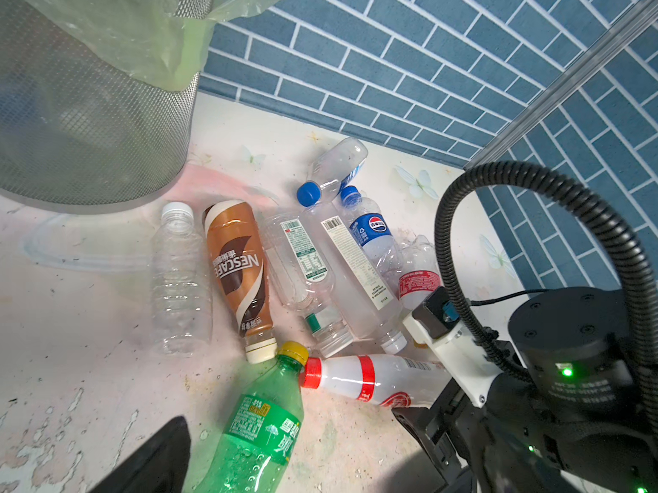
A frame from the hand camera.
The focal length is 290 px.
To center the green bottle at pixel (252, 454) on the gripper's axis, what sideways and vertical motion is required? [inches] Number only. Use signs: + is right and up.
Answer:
[-2.3, -5.5]
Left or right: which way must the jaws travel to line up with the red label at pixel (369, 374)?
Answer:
right
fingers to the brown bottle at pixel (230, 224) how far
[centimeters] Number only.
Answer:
25.0
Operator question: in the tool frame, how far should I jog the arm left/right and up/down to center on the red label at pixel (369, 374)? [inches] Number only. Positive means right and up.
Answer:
[1.8, -5.7]
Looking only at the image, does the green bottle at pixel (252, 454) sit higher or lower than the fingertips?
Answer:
lower
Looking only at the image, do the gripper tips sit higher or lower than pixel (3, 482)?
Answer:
higher
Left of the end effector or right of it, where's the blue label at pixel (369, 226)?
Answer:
right
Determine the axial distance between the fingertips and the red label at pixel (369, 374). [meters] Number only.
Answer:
0.154
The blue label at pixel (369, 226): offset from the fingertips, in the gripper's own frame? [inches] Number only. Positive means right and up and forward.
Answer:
[2.5, -2.2, 13.0]
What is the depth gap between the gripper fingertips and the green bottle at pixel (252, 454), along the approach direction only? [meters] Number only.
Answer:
0.077
